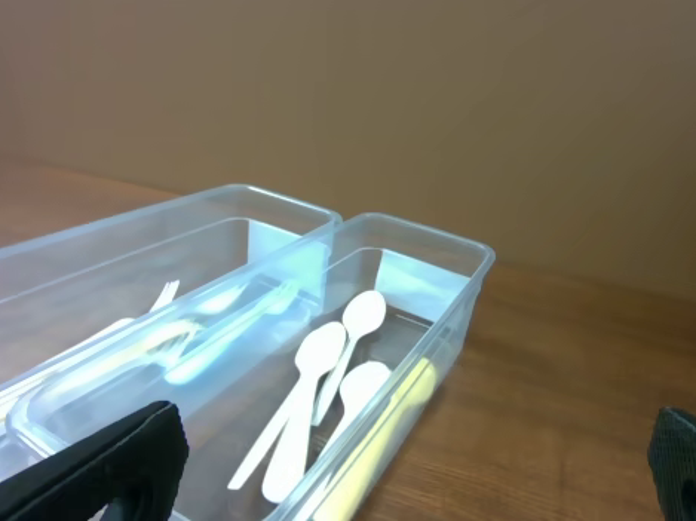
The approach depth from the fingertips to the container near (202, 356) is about 206 millimetres.
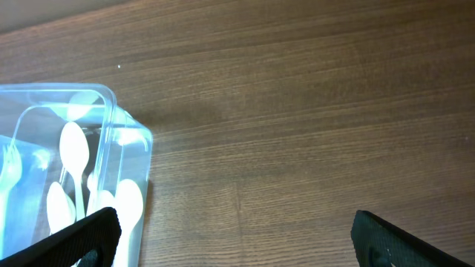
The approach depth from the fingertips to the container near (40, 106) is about 159 millimetres.
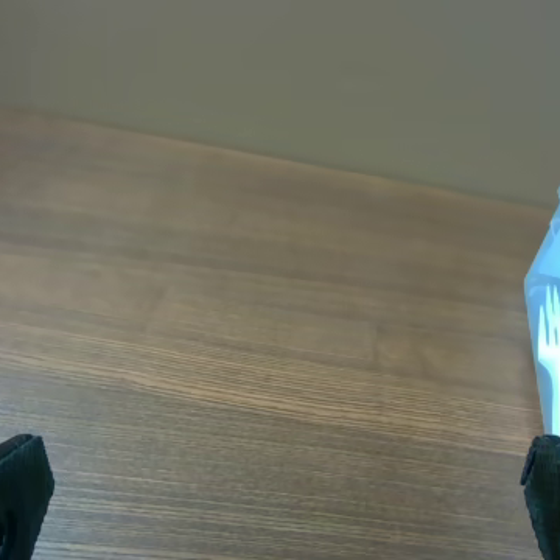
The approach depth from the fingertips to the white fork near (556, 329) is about 254 millimetres.
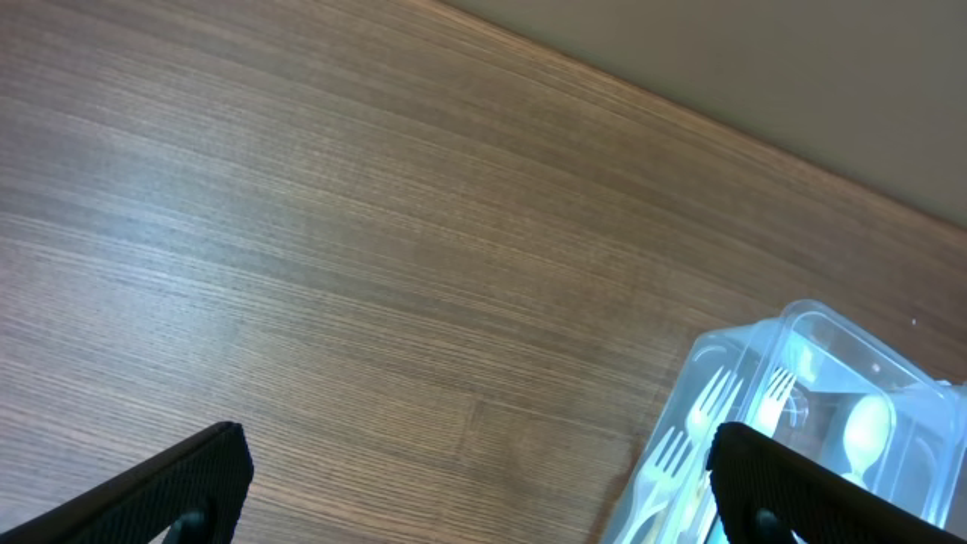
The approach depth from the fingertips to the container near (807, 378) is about 240 millimetres.
